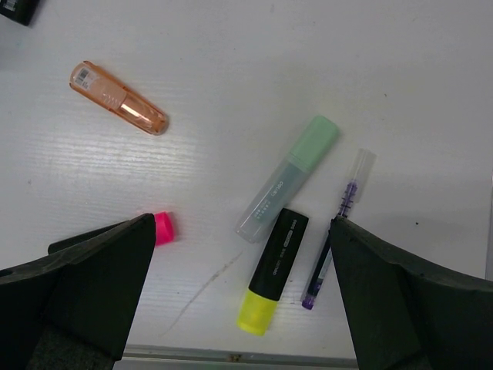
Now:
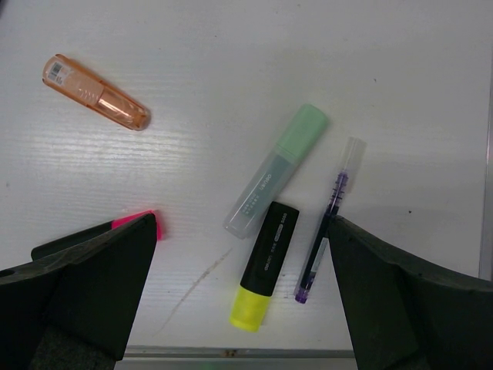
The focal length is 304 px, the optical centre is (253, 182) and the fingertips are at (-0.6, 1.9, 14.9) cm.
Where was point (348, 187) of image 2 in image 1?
[357, 197]
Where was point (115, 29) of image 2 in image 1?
[139, 39]
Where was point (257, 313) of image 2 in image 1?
[264, 317]
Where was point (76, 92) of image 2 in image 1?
[100, 96]
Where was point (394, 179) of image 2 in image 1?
[402, 190]
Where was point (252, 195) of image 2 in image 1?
[264, 201]
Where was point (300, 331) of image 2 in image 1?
[306, 337]
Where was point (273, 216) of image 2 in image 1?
[283, 222]
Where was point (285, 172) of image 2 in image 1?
[296, 180]
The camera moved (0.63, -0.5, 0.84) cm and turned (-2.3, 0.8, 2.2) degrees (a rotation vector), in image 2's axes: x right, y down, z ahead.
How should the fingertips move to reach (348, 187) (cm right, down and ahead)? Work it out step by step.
Same point in image 1: (357, 197)
Lens distortion: small
With the camera's turn undone = (357, 197) rotated by (2.3, -0.8, -2.2) degrees = (352, 181)
Disparity in y = 181 − 187 = -6 px, too small to triangulate
Estimated depth ≈ 24.9 cm
Right of the camera = (x − centre x) × depth ÷ focal length = (348 − 253) × 24.9 ÷ 304 = 7.8 cm
Down from the camera = (y − centre y) × depth ÷ focal length = (187 − 182) × 24.9 ÷ 304 = 0.4 cm
From the fingertips = (right, down, depth) − fingertips = (7.8, 0.4, 24.9) − (-0.6, 1.9, 14.9) = (8.4, -1.5, 10.0) cm
Would the fingertips close on that exact spot? no
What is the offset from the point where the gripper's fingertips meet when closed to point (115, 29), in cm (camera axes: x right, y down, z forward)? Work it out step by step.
Same point in image 1: (139, 39)
Lens distortion: small, but the shift is too small to rely on once the turn is undone
Estimated depth ≈ 24.2 cm
Right of the camera ≈ -11.2 cm
Down from the camera ≈ -12.4 cm
From the fingertips = (right, down, depth) − fingertips = (-11.2, -12.4, 24.2) − (-0.6, 1.9, 14.9) = (-10.6, -14.3, 9.3) cm
Would the fingertips close on that exact spot? no
